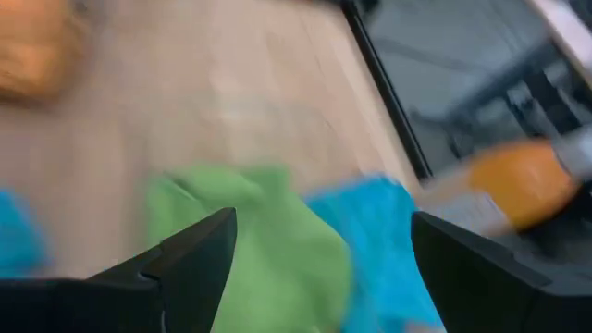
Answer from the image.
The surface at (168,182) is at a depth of 24 centimeters.
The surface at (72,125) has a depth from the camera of 28 centimeters.
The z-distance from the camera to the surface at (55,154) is 26 centimeters.
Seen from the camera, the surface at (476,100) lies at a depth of 219 centimeters.
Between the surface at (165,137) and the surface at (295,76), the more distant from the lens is the surface at (295,76).
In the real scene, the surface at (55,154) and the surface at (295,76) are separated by 31 centimeters, point to point.
